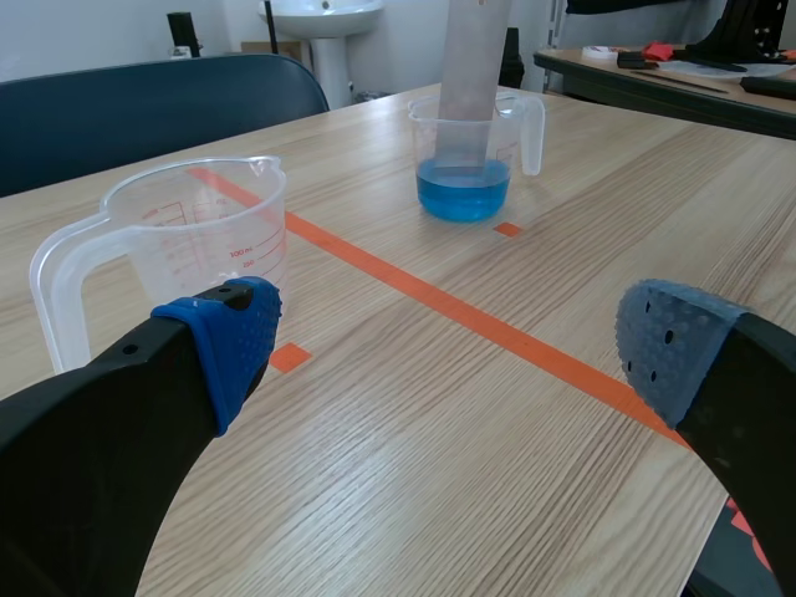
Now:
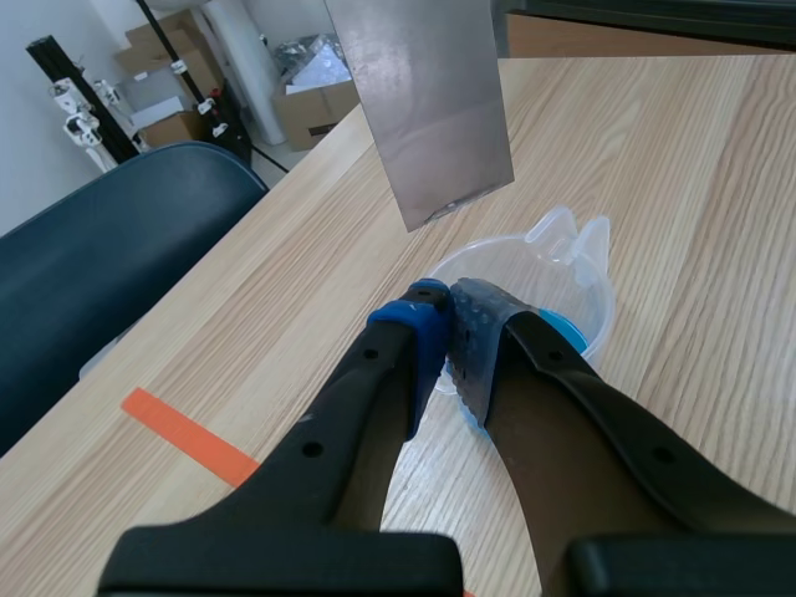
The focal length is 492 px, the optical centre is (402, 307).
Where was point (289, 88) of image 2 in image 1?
hidden
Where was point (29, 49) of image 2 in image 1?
[169, 15]
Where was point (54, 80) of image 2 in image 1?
[176, 44]
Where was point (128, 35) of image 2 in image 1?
[242, 44]
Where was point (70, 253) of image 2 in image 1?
[178, 93]
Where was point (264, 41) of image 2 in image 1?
[350, 87]
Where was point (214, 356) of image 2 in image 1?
hidden
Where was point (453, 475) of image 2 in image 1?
[400, 226]
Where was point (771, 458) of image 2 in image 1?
[597, 251]
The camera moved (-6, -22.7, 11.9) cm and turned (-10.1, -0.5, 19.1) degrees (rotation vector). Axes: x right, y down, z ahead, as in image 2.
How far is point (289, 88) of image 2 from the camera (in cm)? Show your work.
Same point in image 1: hidden, so can't triangulate
Depth ~ 206.5 cm
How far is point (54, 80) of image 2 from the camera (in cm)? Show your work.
Same point in image 1: (176, 44)
Lens distortion: small
With the camera's turn undone = (176, 44) rotated by (10.1, 0.5, -19.1) degrees = (62, 25)
Parallax in y = 25 - 80 = -55 px
Pixels from centre = 25 - 307 = -282 px
Depth = (focal length * move down - pixels from centre * move ahead) / parallax = (492 * (-22.7) - (-282) * 11.9) / (-55) = (-11168.4 - (-3355.8)) / (-55) = -7812.6 / (-55) = 142.0 cm
